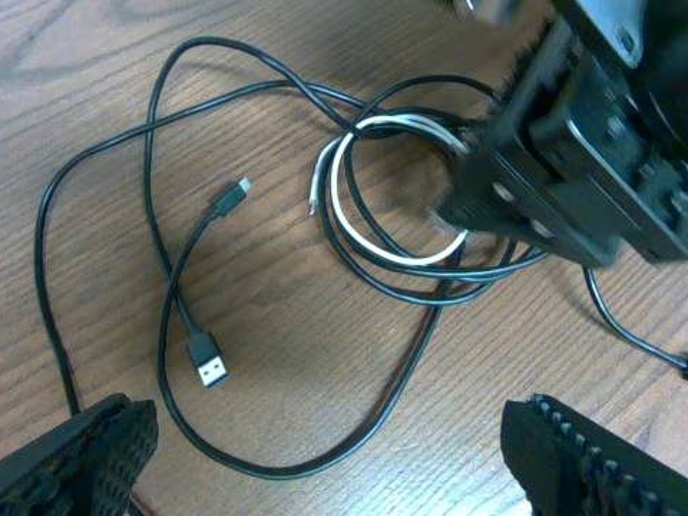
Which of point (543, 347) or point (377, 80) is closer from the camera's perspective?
point (543, 347)

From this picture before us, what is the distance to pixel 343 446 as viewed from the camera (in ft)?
0.792

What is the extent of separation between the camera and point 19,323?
0.831 ft

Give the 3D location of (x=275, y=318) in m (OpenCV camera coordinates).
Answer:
(-0.039, 0.034, 0.262)

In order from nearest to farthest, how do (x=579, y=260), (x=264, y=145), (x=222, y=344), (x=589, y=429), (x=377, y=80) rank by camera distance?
(x=589, y=429)
(x=579, y=260)
(x=222, y=344)
(x=264, y=145)
(x=377, y=80)

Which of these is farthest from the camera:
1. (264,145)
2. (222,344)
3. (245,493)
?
(264,145)

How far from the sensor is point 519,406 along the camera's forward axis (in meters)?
0.091

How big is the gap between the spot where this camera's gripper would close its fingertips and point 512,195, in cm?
11.3

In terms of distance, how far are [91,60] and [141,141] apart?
0.078 m

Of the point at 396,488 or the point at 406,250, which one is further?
the point at 406,250

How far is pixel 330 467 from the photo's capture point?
0.238 m

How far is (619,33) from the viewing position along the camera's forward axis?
0.429ft

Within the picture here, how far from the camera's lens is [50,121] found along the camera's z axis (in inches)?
11.75

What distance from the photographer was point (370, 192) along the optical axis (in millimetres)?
293

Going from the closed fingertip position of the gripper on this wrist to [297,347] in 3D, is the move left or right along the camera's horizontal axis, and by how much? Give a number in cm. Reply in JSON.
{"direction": "left", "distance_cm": 2.2}

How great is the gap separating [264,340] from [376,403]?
0.229 feet

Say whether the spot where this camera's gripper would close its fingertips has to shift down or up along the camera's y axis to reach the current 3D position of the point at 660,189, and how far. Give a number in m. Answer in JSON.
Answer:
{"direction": "up", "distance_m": 0.054}

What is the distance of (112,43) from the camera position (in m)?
0.322

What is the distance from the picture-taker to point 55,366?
24.7cm

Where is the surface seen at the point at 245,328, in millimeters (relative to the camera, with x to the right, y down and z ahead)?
(-55, 40, 259)

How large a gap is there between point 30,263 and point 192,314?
0.102 meters

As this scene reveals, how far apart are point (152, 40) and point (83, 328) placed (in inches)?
8.12

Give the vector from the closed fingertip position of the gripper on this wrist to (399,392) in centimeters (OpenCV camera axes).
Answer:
(3.3, 3.8, 15.5)

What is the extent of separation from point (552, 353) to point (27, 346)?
0.292m

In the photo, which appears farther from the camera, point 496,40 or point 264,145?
point 496,40

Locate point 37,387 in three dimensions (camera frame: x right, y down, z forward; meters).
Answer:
(-0.164, 0.069, 0.242)

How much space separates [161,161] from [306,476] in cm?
20.6
